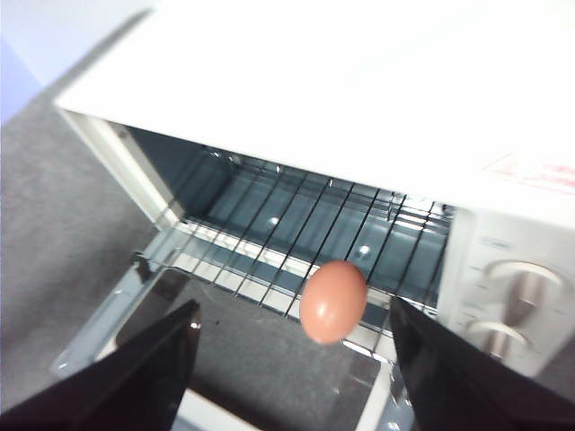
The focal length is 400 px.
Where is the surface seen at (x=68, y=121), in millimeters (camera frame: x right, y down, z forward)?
(-172, -70, 309)

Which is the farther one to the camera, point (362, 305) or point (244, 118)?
point (362, 305)

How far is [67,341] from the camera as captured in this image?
41.7 centimetres

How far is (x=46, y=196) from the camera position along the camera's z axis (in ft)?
1.853

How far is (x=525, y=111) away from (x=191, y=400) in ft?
1.060

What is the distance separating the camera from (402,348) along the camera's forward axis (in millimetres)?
109

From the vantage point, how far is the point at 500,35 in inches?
9.38

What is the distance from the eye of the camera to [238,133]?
0.237 meters

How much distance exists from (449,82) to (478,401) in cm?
19.1

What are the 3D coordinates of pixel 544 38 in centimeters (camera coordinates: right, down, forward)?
(14.1, -10.0, 22.9)

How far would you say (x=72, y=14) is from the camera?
3.070 ft

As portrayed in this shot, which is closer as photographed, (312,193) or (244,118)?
(244,118)

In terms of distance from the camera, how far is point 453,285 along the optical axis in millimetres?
239

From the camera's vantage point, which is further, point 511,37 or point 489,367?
point 511,37

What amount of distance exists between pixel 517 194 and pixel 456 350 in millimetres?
112

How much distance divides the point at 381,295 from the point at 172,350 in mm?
236

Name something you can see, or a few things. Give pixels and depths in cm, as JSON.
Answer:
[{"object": "egg", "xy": [332, 301], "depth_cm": 25.5}]

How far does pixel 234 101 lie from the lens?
25.5 centimetres
